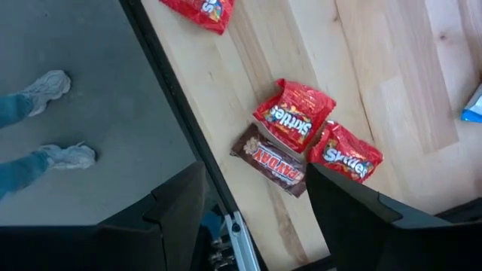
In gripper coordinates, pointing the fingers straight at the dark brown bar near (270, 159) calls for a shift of 22 millimeters right and 62 millimeters down.
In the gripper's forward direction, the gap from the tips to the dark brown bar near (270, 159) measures 140 millimeters.
